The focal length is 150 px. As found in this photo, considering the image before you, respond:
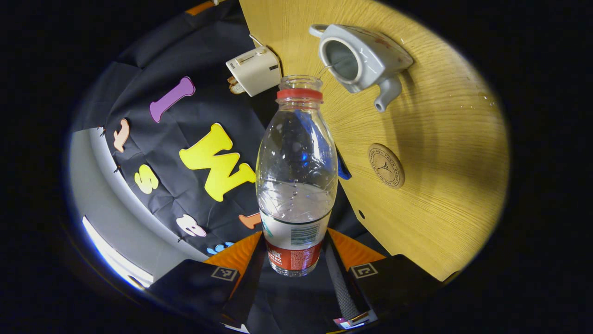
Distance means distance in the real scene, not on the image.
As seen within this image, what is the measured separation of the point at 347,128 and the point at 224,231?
2.880ft

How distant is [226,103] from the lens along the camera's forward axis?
54.2cm

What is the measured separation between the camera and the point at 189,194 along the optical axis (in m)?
0.672

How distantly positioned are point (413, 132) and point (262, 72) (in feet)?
1.337

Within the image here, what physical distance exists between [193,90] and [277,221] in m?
0.800

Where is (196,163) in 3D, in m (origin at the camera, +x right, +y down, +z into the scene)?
(-0.491, -0.045, 0.616)

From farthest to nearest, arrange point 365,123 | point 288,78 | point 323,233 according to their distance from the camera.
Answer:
1. point 365,123
2. point 323,233
3. point 288,78

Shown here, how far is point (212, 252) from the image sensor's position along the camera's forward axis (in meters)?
0.817

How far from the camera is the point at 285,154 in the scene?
81 mm

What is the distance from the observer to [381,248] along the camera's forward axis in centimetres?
62.4

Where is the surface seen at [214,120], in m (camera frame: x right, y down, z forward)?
(-0.364, -0.256, 0.560)

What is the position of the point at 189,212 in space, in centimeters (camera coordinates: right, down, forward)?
(-65.2, 28.6, 70.4)

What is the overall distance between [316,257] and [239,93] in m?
0.689

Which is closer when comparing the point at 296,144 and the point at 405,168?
the point at 296,144

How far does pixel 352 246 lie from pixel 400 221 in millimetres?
275

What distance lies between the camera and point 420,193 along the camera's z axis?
16.3 cm

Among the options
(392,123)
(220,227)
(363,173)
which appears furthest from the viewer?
(220,227)

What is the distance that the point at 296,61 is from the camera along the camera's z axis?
27.2 centimetres

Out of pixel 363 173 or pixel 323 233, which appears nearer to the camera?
pixel 323 233

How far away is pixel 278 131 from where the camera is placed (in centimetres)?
8.3

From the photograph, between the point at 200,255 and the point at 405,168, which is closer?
the point at 405,168

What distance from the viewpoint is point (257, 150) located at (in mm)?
612

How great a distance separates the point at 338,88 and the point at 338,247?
27.2 centimetres
